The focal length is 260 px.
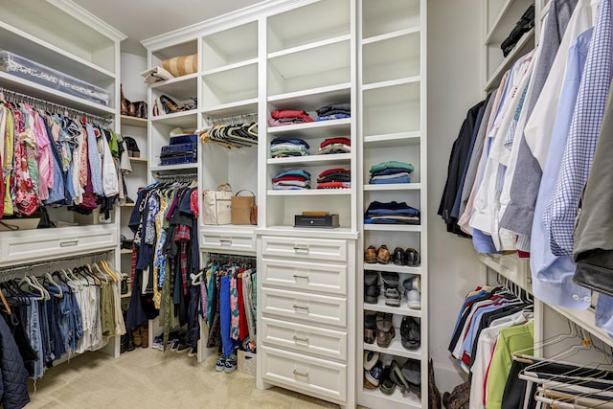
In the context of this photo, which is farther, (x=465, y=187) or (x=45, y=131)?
(x=45, y=131)

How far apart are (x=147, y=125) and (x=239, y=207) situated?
4.00 ft

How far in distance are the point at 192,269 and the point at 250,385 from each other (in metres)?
0.95

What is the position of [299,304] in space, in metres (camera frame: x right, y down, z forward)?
(-0.05, 0.64, 1.65)

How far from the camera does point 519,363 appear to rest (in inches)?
33.9

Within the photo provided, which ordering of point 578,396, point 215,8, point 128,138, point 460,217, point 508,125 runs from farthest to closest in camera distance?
point 128,138, point 215,8, point 460,217, point 508,125, point 578,396

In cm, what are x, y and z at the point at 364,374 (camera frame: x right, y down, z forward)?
(38, 110, 167)

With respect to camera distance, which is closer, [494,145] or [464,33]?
[494,145]

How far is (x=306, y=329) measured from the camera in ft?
5.35

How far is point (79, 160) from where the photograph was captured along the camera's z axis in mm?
1819

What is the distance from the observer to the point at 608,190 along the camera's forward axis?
1.30 ft

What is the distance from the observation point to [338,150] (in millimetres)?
1720

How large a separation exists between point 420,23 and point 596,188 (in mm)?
1522

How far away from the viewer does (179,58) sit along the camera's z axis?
2162 millimetres

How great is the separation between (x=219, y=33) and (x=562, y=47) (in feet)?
7.00

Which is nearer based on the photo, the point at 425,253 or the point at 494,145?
the point at 494,145

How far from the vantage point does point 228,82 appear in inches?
87.5

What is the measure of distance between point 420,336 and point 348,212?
0.94 meters

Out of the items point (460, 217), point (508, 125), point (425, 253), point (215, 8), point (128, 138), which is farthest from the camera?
point (128, 138)

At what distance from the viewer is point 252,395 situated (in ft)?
5.61

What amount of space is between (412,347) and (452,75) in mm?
1815

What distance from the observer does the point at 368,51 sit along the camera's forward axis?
5.55 ft

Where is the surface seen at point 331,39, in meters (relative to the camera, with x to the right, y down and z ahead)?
(0.16, -1.07, 1.66)
